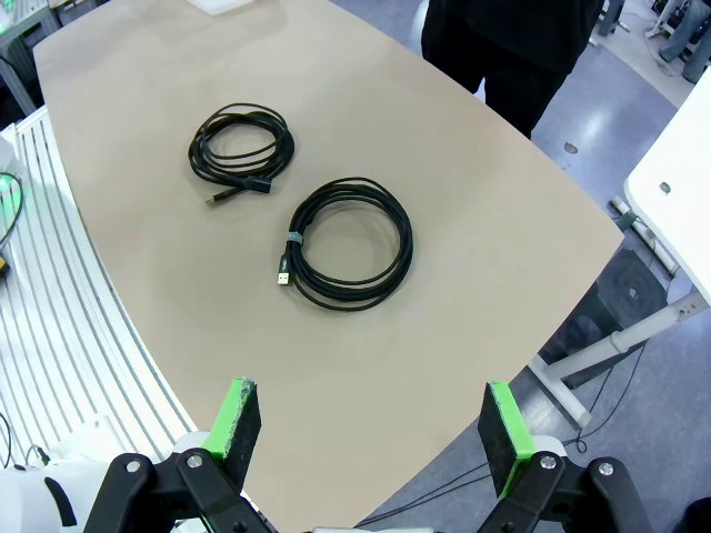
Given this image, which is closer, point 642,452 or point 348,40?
point 348,40

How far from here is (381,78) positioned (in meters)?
0.599

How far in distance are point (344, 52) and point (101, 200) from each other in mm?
462

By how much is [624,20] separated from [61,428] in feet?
15.747

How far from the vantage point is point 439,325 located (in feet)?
1.423

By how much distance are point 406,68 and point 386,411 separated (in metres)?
0.539

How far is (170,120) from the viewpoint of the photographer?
0.537 m

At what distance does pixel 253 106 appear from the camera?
1.803 feet

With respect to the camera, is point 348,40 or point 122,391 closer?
point 122,391

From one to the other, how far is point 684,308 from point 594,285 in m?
0.347

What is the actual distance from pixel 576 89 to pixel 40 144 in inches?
104.90

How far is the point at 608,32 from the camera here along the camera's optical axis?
2.560 metres

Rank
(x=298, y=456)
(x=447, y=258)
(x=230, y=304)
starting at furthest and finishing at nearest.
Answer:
(x=447, y=258) → (x=230, y=304) → (x=298, y=456)

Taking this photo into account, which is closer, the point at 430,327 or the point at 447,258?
the point at 430,327

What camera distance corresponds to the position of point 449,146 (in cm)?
54.5

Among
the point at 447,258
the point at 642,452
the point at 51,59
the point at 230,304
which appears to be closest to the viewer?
the point at 230,304

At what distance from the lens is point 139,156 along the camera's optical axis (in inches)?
19.93

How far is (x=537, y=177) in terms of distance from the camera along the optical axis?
1.758 feet

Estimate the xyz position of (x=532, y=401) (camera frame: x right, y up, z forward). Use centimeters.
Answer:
(61.8, -44.6, 128.2)

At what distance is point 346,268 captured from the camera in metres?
0.455

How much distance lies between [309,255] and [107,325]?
36.5cm

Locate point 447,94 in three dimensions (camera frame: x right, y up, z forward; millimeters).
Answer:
(144, 290, 593)

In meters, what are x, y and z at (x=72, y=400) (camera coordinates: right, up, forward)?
(-0.441, -0.194, 0.490)
